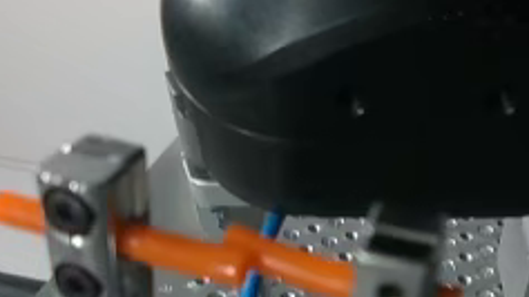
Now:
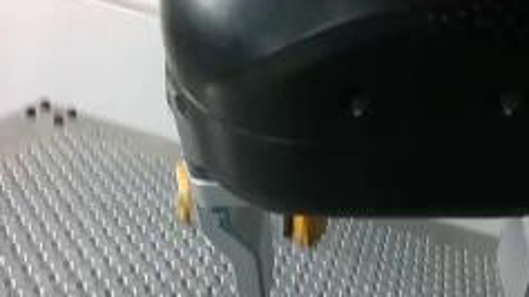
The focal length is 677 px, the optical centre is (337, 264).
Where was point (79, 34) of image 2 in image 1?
out of view
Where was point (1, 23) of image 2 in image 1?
out of view
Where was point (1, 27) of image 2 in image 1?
out of view
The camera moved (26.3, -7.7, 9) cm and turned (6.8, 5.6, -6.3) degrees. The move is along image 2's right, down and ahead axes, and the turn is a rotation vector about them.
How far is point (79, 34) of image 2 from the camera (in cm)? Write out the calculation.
Same point in image 1: out of view, so can't triangulate
Estimated depth ≈ 116.8 cm
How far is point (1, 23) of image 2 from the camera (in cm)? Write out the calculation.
Same point in image 1: out of view, so can't triangulate
Estimated depth ≈ 118.1 cm
